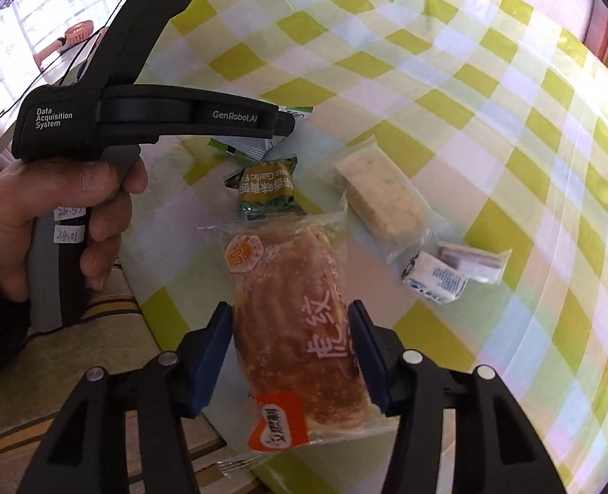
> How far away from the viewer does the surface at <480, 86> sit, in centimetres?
23.5
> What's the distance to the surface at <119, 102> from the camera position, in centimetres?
6.7
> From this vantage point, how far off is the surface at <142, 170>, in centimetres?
12.0
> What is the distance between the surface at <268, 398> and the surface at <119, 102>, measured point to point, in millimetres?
125
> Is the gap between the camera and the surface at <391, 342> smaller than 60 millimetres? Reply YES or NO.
NO
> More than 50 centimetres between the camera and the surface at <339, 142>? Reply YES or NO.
NO
